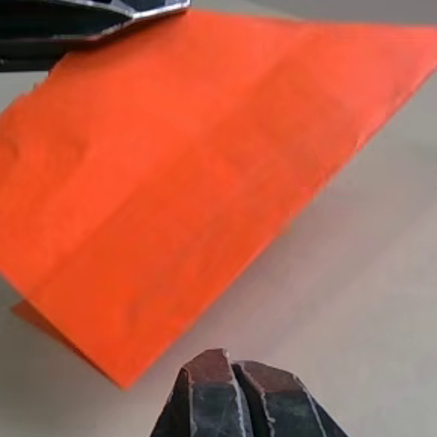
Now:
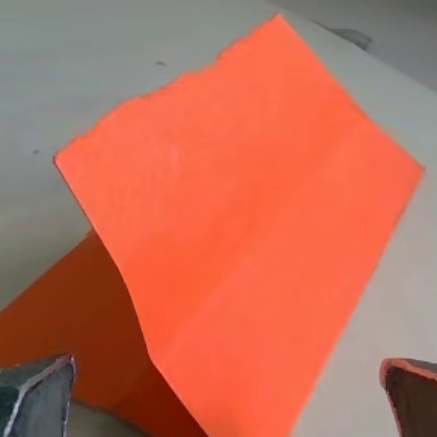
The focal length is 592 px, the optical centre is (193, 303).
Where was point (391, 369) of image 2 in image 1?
on the gripper
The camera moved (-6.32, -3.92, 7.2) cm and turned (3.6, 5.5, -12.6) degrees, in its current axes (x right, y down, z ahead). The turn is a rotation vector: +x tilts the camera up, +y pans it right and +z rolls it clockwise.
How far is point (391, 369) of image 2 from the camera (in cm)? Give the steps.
Match in image 1: it moves with the camera, so can't triangulate
Estimated depth ~ 11.0 cm
